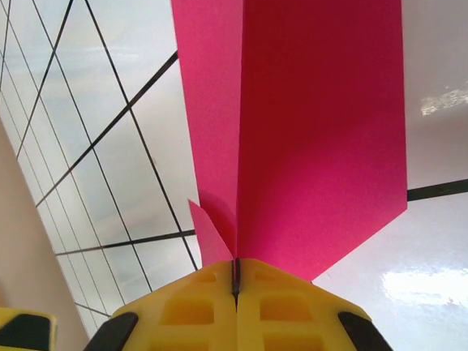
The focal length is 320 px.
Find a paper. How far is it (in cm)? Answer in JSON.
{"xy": [289, 46], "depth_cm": 9.4}
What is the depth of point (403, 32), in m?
0.096
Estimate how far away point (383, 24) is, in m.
0.091
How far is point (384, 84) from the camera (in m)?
0.096
